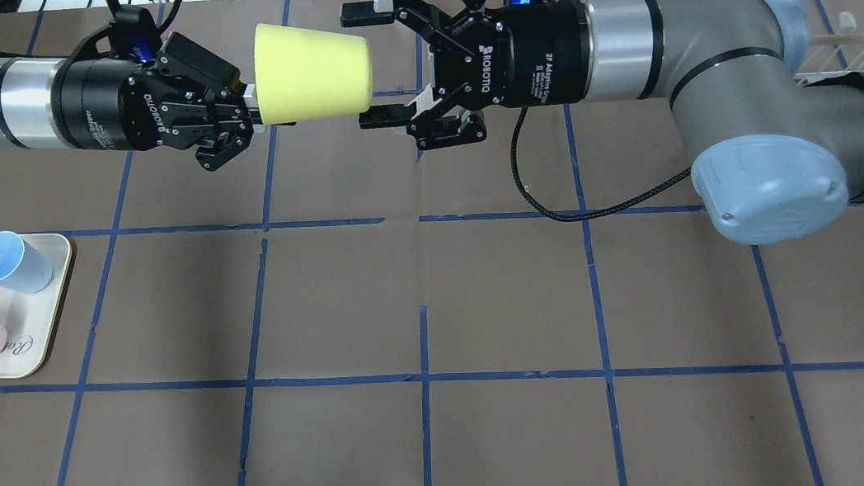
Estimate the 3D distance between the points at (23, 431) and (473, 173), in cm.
73.4
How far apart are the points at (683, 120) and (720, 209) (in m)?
0.072
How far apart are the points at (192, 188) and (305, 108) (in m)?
0.562
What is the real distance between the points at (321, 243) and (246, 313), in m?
0.148
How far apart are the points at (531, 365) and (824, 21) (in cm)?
79.0
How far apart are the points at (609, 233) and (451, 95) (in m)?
0.511
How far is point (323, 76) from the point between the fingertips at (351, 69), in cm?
2.6
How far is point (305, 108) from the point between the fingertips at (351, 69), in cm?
4.6
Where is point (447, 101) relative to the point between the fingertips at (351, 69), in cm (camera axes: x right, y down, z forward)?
7.3, 2.3, 0.3
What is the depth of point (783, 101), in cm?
35.0
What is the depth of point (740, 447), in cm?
72.9
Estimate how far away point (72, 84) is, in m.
0.450
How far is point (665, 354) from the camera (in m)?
0.778
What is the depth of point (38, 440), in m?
0.775
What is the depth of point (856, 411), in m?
0.742
